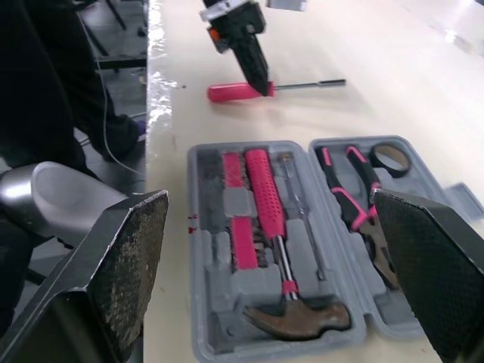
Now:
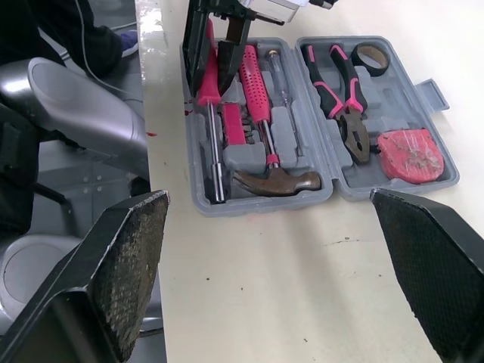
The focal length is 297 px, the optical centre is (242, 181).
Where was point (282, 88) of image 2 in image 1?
[297, 197]
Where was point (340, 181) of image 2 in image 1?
[374, 316]
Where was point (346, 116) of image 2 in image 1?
[371, 228]
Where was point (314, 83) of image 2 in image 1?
[331, 189]
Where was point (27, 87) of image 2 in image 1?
[28, 193]
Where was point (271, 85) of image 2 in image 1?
[285, 194]
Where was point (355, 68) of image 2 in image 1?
[374, 170]
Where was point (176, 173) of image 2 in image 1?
[175, 305]
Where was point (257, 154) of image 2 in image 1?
[271, 281]
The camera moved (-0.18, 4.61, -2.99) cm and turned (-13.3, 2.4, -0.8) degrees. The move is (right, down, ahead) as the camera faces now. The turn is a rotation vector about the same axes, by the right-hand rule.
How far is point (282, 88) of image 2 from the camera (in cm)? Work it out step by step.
In image 1: (297, 197)
Lens distortion: small
Without the rotation = (297, 197) rotated by (13.3, -2.4, 0.8) degrees = (285, 128)
Shift in y = 128 - 88 = 40 px
Pixels from centre = 128 - 181 = -53 px
Depth = (focal length × move down - pixels from centre × move ahead) / shift = (297 × 4.61 - (-53) × (-2.99)) / 40 = (1369.17 - 158.47) / 40 = 1210.7 / 40 = 30.3 cm
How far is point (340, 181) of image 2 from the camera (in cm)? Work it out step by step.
In image 1: (374, 316)
Lens distortion: small
Without the rotation = (374, 316) rotated by (13.3, -2.4, 0.8) degrees = (349, 240)
Shift in y = 240 - 181 = 59 px
Pixels from centre = 240 - 181 = 59 px
Depth = (focal length × move down - pixels from centre × move ahead) / shift = (297 × 4.61 - 59 × (-2.99)) / 59 = (1369.17 - (-176.41)) / 59 = 1545.58 / 59 = 26.2 cm
